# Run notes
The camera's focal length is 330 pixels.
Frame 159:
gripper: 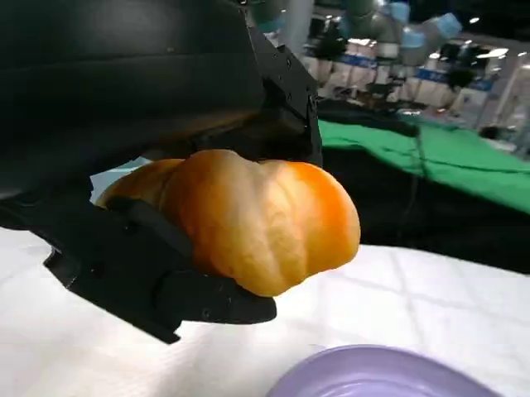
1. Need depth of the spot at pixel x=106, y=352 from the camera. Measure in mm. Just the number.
222
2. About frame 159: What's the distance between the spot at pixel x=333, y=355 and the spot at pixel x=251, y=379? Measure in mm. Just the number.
59
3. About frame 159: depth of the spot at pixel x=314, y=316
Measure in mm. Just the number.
295
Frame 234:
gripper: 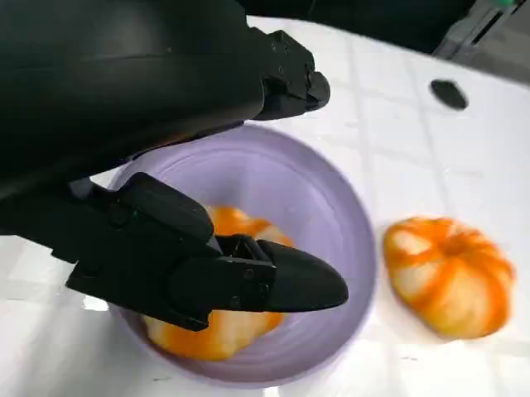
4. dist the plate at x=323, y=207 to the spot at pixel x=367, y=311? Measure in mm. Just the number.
91
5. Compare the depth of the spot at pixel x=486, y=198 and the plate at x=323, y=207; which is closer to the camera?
plate at x=323, y=207
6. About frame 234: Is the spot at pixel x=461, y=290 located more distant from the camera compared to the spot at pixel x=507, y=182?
No
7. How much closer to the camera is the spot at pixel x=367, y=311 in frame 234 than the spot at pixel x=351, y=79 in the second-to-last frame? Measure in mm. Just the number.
3196
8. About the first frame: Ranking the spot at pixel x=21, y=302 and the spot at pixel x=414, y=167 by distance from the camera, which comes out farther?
spot at pixel x=414, y=167
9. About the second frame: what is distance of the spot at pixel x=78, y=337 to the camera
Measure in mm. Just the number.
191
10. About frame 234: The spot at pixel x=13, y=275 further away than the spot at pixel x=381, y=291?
No
